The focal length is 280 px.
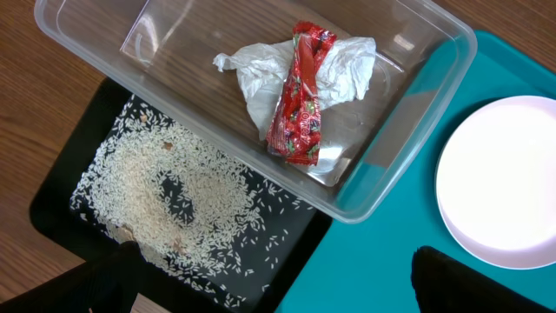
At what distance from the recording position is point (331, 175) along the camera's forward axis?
1.049 feet

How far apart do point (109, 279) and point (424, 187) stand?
0.324 m

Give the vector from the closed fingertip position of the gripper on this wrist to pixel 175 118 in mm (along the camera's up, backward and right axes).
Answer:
(65, -134, -83)

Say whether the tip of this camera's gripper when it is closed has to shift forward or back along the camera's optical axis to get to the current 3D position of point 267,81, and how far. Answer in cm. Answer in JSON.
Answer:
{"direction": "forward", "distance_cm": 17.5}

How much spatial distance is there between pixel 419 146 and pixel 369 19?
140mm

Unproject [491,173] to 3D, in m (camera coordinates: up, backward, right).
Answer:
(-0.018, -0.318, 0.241)

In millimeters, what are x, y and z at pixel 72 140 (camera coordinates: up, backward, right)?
(18, -282, -209)

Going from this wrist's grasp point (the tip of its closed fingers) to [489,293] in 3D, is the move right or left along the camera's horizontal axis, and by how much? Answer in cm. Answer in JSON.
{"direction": "right", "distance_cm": 4.9}

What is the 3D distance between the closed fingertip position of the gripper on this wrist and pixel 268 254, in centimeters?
24.1

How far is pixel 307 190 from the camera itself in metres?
0.240

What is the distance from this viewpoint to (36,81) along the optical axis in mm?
317

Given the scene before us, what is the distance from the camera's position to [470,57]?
0.218 metres

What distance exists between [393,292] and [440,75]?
0.797ft

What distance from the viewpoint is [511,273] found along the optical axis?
325 millimetres

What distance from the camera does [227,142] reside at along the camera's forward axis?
0.770ft

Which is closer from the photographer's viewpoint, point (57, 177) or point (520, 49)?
point (57, 177)

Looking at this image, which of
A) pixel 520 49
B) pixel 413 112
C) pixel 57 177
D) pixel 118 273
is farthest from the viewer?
pixel 520 49

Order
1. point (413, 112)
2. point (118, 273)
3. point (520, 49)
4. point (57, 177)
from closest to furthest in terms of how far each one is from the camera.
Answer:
point (118, 273) → point (413, 112) → point (57, 177) → point (520, 49)

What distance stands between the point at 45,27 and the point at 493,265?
0.499 m

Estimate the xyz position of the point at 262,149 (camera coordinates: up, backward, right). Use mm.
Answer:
(8, -308, -18)

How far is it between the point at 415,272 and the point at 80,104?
366 millimetres

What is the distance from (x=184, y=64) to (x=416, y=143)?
0.252m

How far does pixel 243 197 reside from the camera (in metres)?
0.320

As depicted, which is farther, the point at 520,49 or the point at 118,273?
the point at 520,49

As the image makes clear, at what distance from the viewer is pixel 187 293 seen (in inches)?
12.69

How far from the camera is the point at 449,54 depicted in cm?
24.0

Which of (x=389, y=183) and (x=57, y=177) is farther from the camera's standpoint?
(x=57, y=177)
